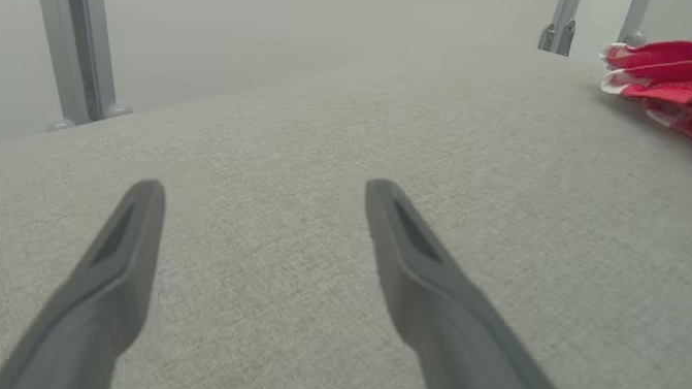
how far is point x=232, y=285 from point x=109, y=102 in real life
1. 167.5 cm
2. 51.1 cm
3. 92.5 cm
2.

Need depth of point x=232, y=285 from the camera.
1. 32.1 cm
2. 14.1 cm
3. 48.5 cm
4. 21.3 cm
4.

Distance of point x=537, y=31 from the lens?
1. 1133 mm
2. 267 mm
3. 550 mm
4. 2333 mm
1.

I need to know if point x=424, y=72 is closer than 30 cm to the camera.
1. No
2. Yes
1.

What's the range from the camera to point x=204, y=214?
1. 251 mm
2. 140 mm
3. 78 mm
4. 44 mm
1.

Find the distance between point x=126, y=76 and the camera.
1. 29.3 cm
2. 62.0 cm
2.

